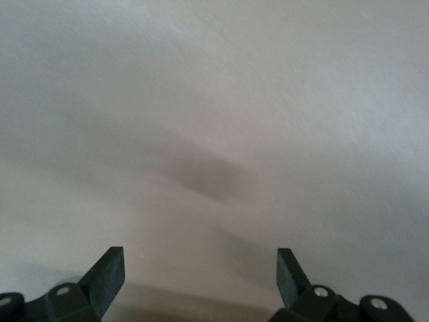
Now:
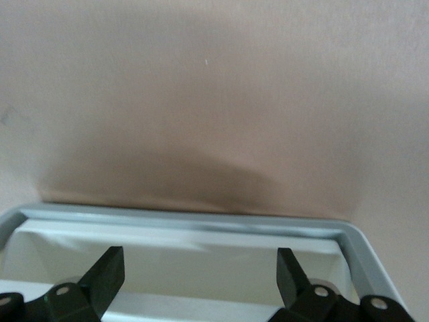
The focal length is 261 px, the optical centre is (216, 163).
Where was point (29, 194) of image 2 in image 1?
out of view
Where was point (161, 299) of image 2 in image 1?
out of view
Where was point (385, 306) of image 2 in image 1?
on the gripper
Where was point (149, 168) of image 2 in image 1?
out of view
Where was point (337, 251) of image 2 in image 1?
out of view
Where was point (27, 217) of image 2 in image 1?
out of view
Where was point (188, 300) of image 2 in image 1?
out of view
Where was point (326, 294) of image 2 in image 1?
on the gripper
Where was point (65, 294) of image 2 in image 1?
on the gripper
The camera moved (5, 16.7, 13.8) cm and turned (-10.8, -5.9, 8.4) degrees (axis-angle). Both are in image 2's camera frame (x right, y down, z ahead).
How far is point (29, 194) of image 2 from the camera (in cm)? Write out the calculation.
Match in image 1: out of view, so can't triangulate
Estimated depth ≈ 22.8 cm
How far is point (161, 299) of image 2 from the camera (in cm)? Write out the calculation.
Match in image 1: out of view, so can't triangulate
Estimated depth ≈ 15.6 cm
